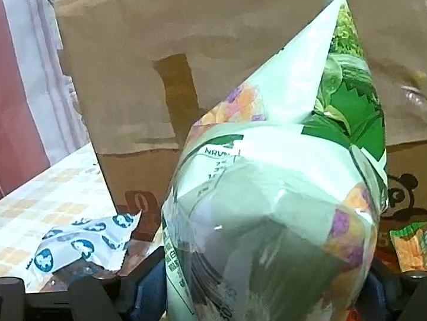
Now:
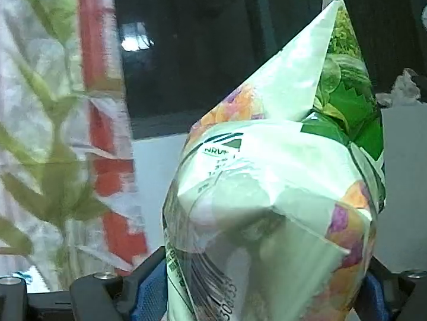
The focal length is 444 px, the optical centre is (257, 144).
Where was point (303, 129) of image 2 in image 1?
moved
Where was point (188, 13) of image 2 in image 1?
out of view
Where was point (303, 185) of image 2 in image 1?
moved
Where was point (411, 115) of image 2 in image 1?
out of view
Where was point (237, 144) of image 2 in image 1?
moved
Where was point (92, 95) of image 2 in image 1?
out of view
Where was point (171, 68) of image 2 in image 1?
out of view
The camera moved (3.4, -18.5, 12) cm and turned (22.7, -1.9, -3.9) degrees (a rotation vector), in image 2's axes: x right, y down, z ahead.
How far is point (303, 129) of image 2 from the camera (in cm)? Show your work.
Same point in image 1: it moved, so can't triangulate
Estimated depth ≈ 9.6 cm
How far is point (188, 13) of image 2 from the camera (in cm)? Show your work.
Same point in image 1: out of view, so can't triangulate
Estimated depth ≈ 145.6 cm
